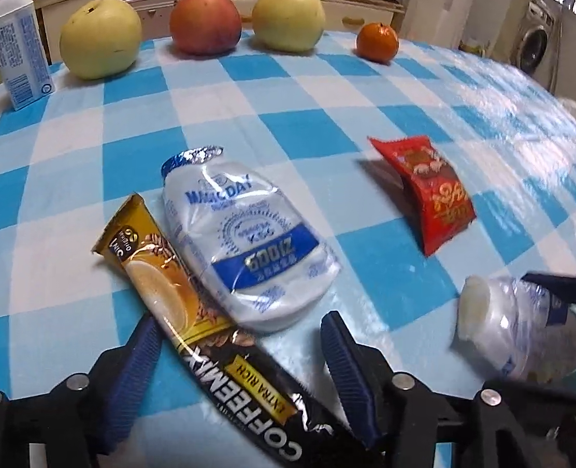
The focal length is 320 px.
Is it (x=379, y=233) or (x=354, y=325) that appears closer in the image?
(x=354, y=325)

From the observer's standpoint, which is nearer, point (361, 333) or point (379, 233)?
point (361, 333)

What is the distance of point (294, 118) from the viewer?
0.22 meters

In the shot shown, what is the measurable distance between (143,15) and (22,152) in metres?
1.07

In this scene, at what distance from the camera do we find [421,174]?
0.17m

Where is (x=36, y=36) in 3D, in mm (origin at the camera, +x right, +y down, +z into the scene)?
(-206, -175, 167)

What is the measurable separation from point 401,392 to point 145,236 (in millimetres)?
106

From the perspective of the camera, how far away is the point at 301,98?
0.24 m

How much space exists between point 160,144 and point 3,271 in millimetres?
123

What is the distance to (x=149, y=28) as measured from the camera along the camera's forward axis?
922 mm

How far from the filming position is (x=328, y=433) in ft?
0.29

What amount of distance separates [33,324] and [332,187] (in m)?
0.17

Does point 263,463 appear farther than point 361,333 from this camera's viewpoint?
No

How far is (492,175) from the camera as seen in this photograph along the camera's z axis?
0.763 feet

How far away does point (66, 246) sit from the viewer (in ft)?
0.43

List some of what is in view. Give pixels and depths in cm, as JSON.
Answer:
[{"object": "coffee-mix sachet", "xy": [224, 345], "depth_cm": 10.6}]

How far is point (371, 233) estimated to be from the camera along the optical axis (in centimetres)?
16.7

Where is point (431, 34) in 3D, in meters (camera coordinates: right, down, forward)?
(0.842, -1.089, 1.386)
